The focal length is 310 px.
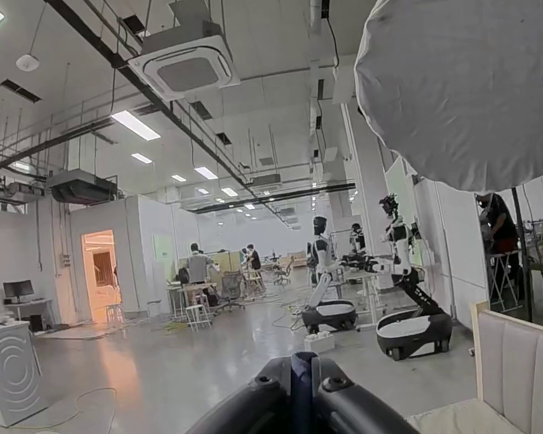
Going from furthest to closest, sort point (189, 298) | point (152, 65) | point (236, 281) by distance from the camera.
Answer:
point (236, 281)
point (189, 298)
point (152, 65)

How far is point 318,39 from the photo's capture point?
4456 millimetres

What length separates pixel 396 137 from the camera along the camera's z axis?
3.324ft

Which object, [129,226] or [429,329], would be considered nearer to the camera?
[429,329]

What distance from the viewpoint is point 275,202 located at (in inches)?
306.14

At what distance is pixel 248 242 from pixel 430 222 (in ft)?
16.127

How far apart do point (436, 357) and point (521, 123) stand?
7.494ft

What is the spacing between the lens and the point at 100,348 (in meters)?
4.530

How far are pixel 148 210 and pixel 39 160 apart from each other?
329.4 cm

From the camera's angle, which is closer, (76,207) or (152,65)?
(152,65)

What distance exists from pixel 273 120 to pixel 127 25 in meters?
4.644

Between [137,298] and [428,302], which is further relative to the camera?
[137,298]

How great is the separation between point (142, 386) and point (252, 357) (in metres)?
1.326

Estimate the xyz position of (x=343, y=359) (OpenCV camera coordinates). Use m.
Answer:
(0.700, 1.427, 2.852)

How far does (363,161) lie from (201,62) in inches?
154.39

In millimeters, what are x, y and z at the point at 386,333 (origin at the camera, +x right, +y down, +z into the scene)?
(1040, 1061, 2584)

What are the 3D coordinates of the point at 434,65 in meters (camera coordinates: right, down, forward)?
(0.483, -0.469, 0.790)

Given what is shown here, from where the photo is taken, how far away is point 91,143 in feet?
23.038

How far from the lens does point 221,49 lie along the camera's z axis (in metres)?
2.952

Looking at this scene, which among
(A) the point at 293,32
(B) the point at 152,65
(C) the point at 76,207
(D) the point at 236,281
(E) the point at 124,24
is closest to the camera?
(B) the point at 152,65

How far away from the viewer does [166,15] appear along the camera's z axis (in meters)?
4.456

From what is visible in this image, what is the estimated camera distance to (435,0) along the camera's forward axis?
65.9cm

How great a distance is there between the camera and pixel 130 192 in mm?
7794
